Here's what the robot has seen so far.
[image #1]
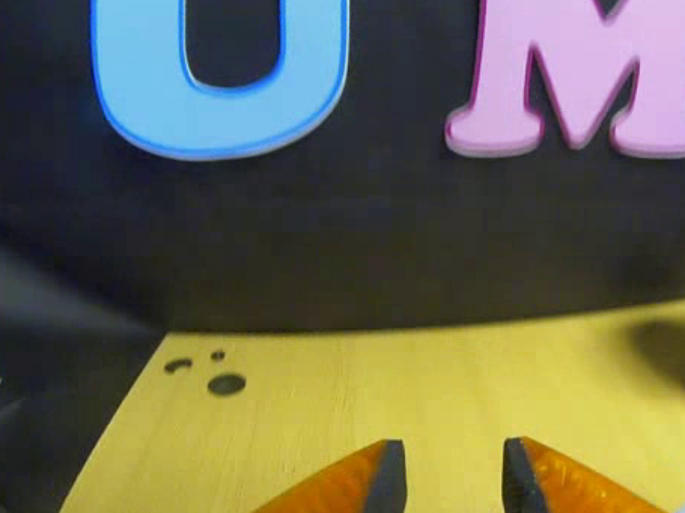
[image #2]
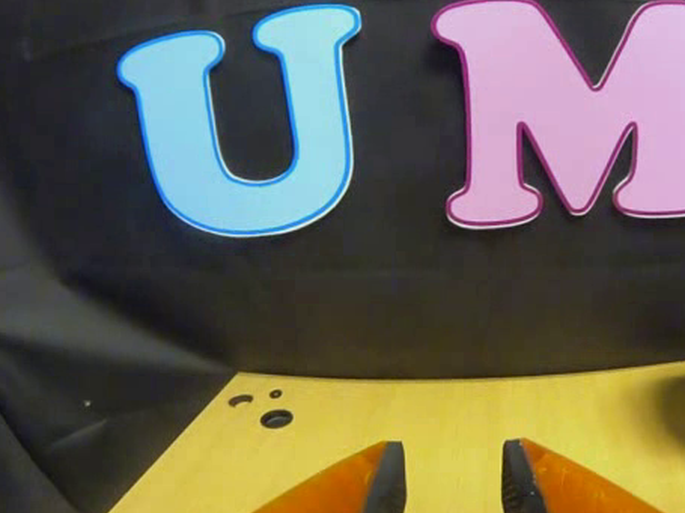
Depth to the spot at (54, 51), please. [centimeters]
53.8
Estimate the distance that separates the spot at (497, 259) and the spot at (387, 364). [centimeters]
24.5
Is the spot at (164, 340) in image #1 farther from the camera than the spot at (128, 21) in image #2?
Yep
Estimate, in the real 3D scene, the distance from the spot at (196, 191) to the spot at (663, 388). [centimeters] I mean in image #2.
69.1
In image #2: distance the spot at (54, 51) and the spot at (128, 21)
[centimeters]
14.9
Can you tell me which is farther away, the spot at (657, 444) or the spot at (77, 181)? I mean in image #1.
spot at (77, 181)
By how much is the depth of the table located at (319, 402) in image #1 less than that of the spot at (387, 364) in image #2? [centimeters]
10.3
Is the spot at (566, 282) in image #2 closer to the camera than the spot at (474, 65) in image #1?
Nope
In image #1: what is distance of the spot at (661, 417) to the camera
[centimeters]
44.5
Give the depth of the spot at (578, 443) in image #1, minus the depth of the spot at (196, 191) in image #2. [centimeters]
-14.1
